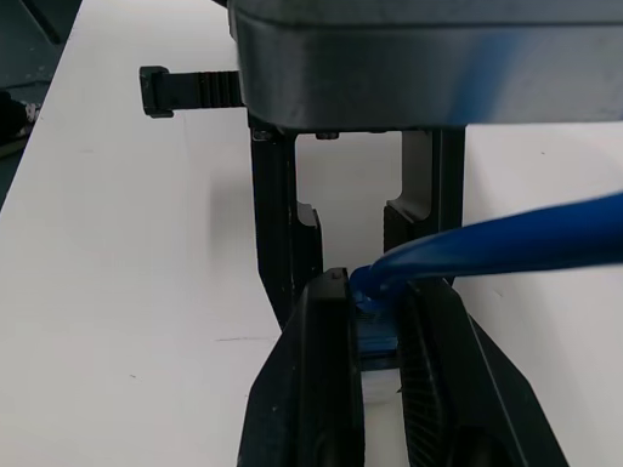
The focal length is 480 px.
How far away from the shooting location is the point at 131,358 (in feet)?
0.493

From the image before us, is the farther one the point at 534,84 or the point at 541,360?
the point at 541,360

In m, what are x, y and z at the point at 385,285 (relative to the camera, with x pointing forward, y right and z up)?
(0.077, 0.012, -0.008)

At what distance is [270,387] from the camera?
0.067 m

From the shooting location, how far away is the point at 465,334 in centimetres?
7.0

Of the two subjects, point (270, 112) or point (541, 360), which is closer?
point (270, 112)

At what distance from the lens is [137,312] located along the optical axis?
0.519ft

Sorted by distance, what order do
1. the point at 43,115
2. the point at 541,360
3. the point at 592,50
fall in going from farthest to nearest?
1. the point at 43,115
2. the point at 541,360
3. the point at 592,50

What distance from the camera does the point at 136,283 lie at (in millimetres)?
164

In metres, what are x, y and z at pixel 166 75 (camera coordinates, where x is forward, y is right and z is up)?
(0.123, -0.037, 0.040)

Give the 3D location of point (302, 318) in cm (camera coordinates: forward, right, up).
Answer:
(7.5, -0.1, -1.3)

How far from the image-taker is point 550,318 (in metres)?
0.156

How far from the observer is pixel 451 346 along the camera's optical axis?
0.067 metres

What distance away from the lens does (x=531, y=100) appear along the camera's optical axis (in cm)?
6.3

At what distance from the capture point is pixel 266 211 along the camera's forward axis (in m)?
0.111

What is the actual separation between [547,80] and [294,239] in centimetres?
6.4

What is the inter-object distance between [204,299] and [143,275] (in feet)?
0.077

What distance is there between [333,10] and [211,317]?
0.393ft

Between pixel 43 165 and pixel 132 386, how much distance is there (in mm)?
102

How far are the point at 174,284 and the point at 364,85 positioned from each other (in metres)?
0.120

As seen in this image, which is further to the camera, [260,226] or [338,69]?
[260,226]

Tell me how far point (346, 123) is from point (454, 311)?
33 millimetres

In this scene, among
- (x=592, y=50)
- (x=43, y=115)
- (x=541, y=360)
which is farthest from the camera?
(x=43, y=115)
